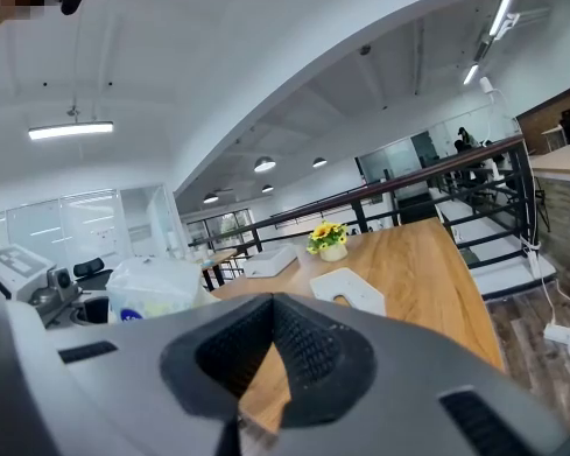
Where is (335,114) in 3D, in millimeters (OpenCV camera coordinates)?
(1662, -3549, 4848)

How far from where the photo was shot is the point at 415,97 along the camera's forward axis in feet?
13.849

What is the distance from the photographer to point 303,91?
3395 millimetres

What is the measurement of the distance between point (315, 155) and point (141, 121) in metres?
5.738

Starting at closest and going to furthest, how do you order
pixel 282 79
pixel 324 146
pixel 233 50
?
1. pixel 282 79
2. pixel 233 50
3. pixel 324 146

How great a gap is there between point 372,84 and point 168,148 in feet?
17.605

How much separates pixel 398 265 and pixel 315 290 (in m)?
0.286

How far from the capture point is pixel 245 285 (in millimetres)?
825

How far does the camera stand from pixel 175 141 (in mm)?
2886

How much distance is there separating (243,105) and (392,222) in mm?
4759

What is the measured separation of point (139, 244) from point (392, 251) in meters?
3.934

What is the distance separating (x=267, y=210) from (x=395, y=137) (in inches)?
234.44

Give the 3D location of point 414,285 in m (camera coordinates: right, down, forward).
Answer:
(0.331, 0.152, 0.397)

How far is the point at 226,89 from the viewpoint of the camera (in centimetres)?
173.3

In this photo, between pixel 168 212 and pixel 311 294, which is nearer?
pixel 311 294

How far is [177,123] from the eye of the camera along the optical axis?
8.799 ft

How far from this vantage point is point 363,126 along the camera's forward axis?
538.8cm

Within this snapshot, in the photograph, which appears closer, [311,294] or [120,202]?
[311,294]

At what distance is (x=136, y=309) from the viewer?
3.74 inches

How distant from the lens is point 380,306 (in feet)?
1.061

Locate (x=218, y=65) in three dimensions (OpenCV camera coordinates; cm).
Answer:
(-88.7, -221.1, 171.8)

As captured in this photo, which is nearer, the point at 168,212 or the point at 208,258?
the point at 208,258

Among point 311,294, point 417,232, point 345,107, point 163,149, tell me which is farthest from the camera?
point 345,107
